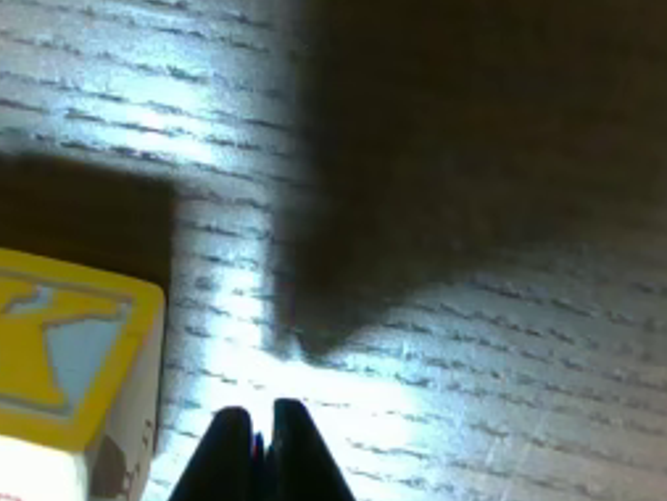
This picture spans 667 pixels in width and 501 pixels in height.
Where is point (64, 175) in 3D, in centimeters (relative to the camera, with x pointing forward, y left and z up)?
(9.8, 3.2, 0.9)

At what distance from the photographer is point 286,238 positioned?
9.9cm

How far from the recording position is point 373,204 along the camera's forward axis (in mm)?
96

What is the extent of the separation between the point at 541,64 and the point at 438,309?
3.1cm

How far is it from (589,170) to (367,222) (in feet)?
0.08

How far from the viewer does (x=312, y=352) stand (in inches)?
4.19

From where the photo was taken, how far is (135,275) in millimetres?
104

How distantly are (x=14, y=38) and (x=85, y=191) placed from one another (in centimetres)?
2.0

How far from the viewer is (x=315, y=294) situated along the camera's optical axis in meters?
0.10

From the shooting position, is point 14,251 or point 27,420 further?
point 14,251

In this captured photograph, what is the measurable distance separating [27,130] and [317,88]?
0.114 feet

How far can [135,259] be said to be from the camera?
10.3 cm

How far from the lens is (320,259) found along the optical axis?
100 millimetres

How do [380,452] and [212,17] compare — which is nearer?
[212,17]

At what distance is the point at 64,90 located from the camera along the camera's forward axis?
0.305 ft

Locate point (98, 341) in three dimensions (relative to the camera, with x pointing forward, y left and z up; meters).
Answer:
(0.093, 0.026, -0.010)

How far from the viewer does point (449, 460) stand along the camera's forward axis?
112mm

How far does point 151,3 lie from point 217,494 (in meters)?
0.05

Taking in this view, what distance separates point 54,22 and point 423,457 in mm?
69

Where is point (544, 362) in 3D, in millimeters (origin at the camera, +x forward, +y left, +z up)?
(103, -24, -13)
